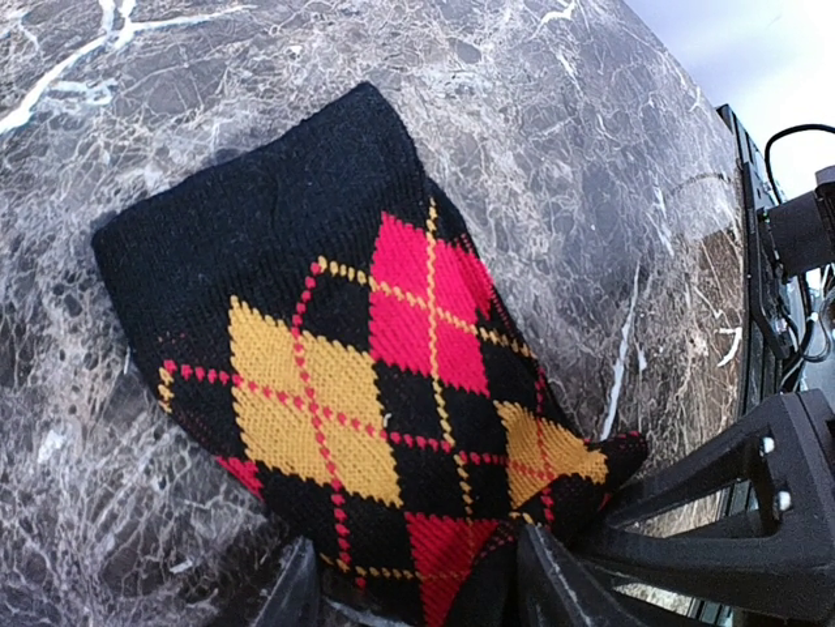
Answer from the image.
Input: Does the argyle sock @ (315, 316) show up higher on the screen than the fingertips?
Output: Yes.
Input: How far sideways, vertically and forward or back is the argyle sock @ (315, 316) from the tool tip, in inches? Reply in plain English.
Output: Estimate: 1.0 inches to the left, 1.7 inches up and 1.4 inches forward.
